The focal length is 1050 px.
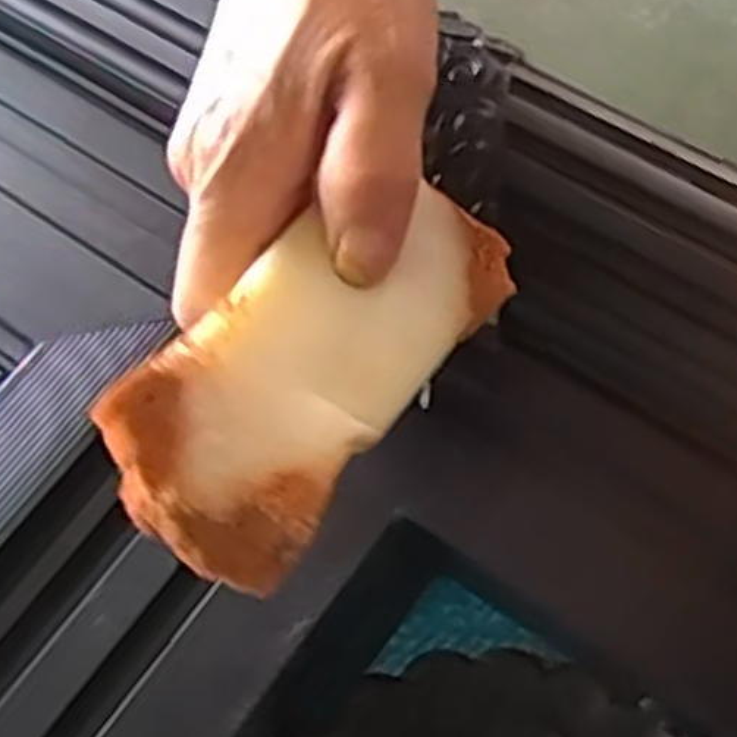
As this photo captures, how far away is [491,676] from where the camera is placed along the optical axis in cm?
30.2

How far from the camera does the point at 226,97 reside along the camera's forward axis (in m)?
0.249

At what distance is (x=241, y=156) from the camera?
24.2 cm

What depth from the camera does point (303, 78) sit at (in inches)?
9.41

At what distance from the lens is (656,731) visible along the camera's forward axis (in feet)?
0.928

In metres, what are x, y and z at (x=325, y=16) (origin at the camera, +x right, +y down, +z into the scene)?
(-0.009, -0.080, 0.240)

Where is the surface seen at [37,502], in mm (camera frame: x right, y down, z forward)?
(-91, 37, 315)

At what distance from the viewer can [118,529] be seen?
1.018 feet

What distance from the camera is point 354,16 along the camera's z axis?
9.44 inches

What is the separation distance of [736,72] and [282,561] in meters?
0.783

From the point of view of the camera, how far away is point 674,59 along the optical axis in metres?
0.900

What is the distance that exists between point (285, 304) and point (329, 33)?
0.203ft

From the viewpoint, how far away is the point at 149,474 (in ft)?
0.690

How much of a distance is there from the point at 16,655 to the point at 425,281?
15.2cm

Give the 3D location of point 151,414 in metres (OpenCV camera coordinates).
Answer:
(-0.041, 0.009, 0.214)
